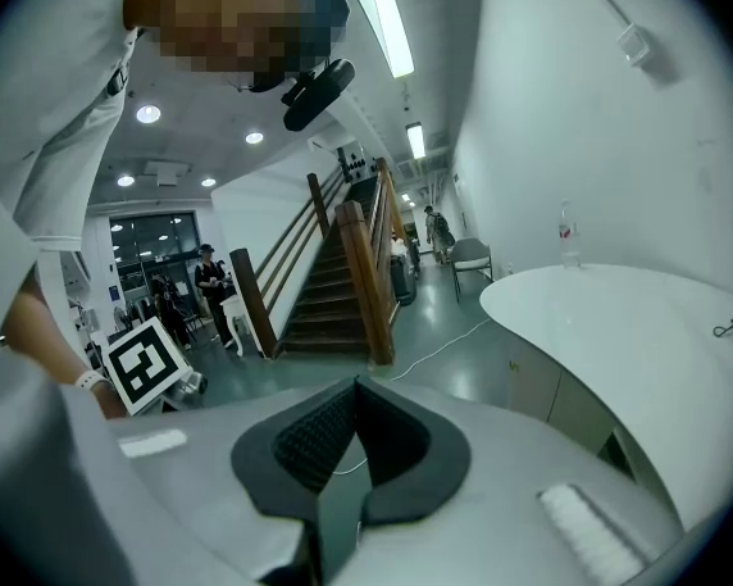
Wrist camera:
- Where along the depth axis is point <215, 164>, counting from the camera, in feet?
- approx. 16.1 ft
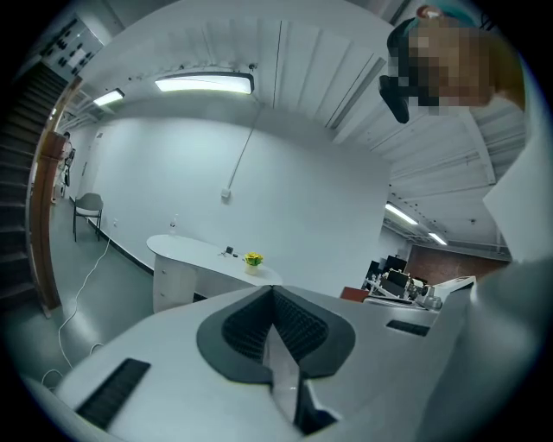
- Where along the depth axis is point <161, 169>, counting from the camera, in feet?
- approx. 4.2 ft
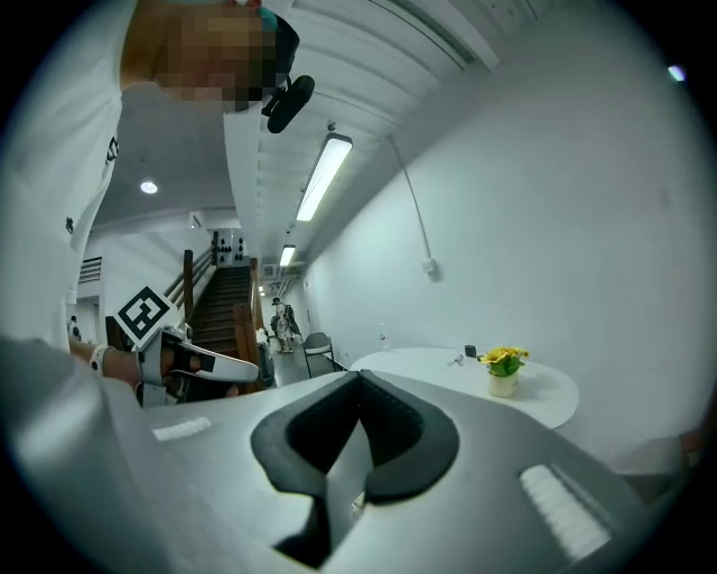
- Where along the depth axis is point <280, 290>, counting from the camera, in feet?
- approx. 17.4 ft
